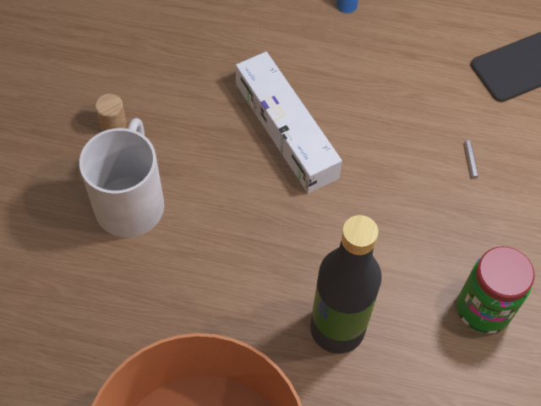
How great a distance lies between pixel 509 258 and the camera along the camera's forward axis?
0.899 meters

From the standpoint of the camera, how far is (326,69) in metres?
1.135

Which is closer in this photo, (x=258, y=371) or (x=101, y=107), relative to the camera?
(x=258, y=371)

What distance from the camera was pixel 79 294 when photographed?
982 millimetres

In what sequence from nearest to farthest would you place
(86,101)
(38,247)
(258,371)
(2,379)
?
(258,371)
(2,379)
(38,247)
(86,101)

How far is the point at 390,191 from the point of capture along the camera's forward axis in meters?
1.051

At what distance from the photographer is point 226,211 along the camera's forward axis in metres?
1.034

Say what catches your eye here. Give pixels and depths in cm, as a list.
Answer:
- cylinder [110,112]: 104.7 cm
- box [288,122]: 104.5 cm

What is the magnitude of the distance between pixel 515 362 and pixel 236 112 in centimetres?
43.9

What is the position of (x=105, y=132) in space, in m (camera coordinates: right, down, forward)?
(-0.178, -0.076, 0.962)

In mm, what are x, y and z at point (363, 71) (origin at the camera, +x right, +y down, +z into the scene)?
(118, -167, 1135)

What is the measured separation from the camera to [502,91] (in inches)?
43.82

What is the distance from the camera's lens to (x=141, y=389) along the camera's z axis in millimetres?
901

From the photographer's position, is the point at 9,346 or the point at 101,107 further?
the point at 101,107

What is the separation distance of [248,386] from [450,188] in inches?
13.33

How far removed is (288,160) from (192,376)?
0.927 ft

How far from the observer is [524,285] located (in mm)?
885

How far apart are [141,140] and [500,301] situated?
0.411 metres
